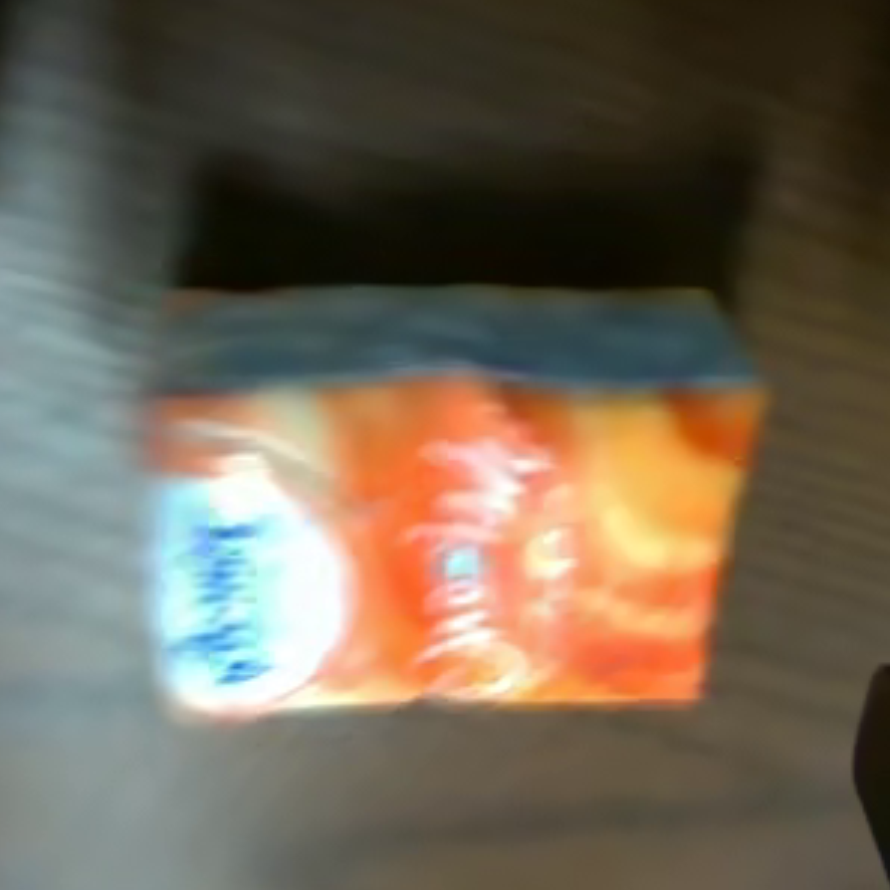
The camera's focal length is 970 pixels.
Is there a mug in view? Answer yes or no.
no
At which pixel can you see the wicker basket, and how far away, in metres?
not in this picture
